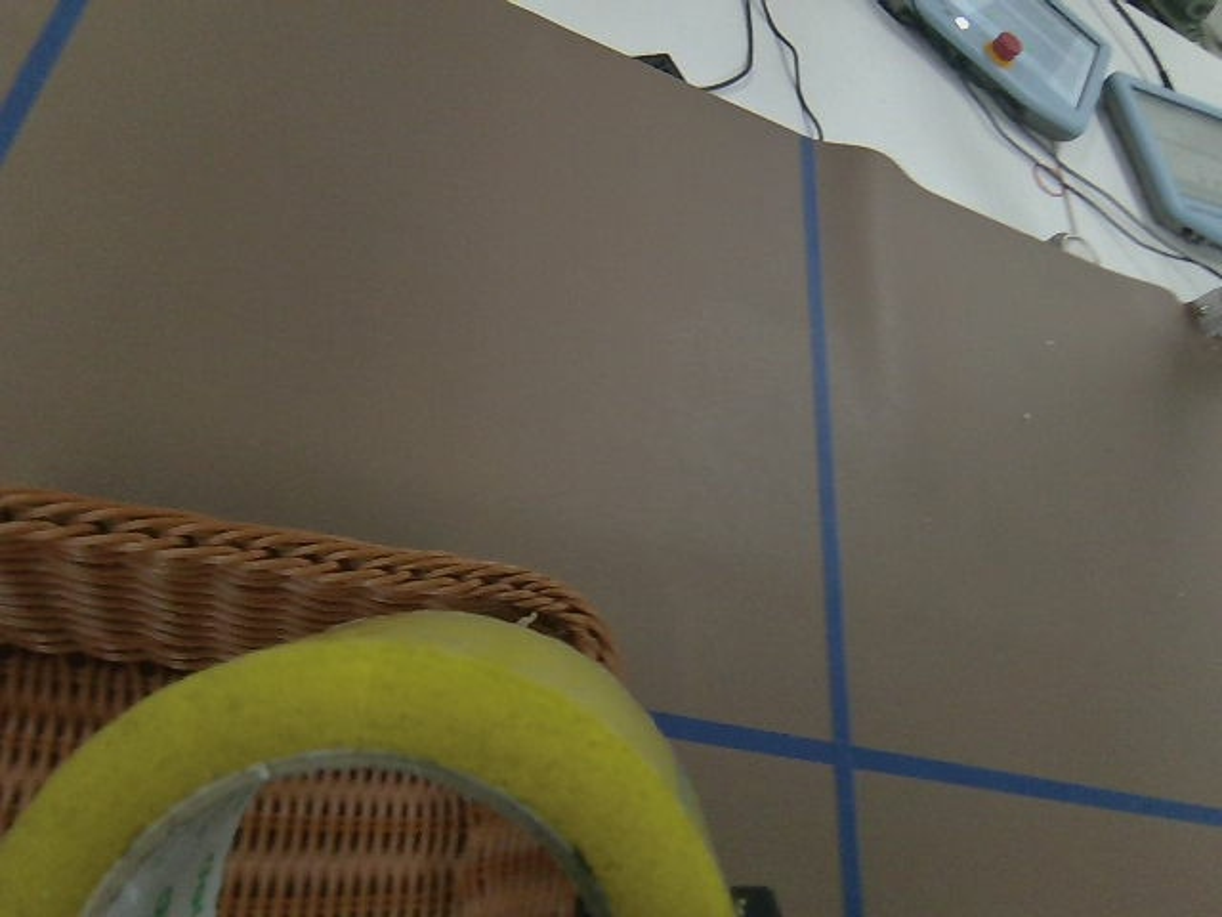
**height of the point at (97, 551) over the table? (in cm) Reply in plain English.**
It's 5.9 centimeters up.

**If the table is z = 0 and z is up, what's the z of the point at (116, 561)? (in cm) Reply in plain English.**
It's 5.6 centimeters up.

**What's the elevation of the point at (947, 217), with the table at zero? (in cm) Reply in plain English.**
Its height is 0.0 centimeters.

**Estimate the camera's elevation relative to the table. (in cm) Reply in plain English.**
It's 34.5 centimeters up.

